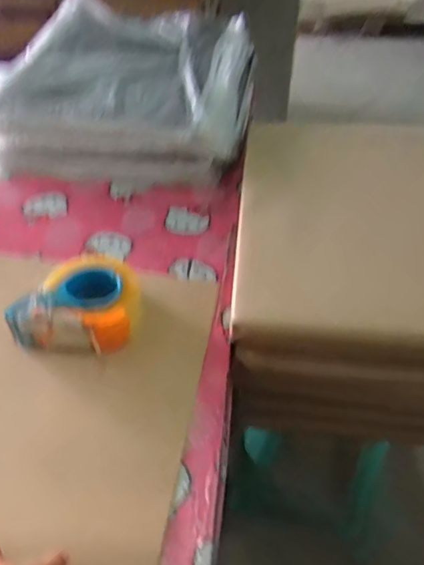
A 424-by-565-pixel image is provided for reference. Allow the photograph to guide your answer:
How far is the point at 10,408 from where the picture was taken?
0.565 m

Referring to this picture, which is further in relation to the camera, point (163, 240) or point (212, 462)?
point (163, 240)

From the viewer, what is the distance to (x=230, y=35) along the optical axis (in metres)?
1.080

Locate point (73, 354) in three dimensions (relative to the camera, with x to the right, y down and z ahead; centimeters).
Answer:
(-18.1, 9.5, 60.3)

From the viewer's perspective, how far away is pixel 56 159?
855 mm

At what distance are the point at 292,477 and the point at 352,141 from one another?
85.6cm

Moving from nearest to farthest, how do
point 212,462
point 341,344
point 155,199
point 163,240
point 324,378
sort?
point 212,462 < point 341,344 < point 324,378 < point 163,240 < point 155,199

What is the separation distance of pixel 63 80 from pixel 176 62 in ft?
0.773

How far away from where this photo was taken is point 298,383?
26.88 inches

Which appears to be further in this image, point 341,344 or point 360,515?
point 360,515

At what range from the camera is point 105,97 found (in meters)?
0.873

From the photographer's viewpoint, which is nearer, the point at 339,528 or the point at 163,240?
the point at 163,240

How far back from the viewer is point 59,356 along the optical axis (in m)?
0.604

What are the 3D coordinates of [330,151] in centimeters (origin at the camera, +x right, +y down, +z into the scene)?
(26.5, -29.1, 107.0)

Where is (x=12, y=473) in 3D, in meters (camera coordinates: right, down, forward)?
(-0.226, 0.216, 0.515)

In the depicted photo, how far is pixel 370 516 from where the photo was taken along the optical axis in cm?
122.0

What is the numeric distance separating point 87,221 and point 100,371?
0.314 meters

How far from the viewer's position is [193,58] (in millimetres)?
991

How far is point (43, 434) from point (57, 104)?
566 millimetres

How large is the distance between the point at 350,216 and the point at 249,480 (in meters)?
0.742

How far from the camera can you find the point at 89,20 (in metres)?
1.040

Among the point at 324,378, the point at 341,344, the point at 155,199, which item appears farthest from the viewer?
the point at 155,199

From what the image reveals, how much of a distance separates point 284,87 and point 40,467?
187.2 cm
